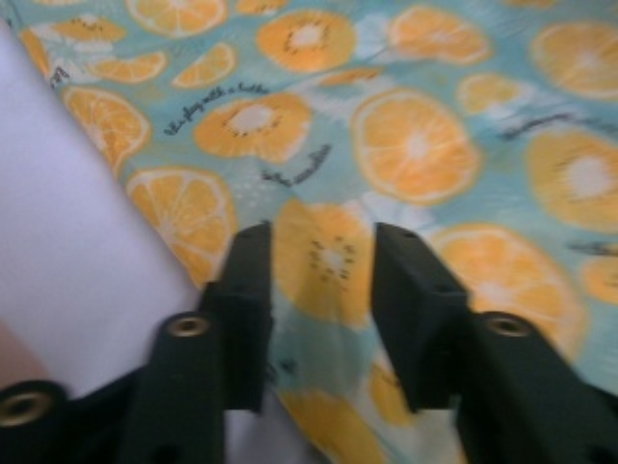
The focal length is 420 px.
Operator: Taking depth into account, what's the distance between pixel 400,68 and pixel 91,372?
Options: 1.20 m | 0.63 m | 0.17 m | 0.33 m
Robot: 0.17 m
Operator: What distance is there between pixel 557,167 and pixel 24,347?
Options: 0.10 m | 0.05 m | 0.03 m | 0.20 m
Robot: 0.20 m
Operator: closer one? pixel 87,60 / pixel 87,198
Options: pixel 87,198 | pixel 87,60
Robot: pixel 87,198
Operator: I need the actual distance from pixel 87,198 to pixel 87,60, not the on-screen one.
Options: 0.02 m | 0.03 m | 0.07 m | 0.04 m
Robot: 0.07 m
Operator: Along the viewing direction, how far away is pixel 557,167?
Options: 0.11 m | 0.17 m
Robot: 0.17 m
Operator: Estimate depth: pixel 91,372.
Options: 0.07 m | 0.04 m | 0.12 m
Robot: 0.12 m
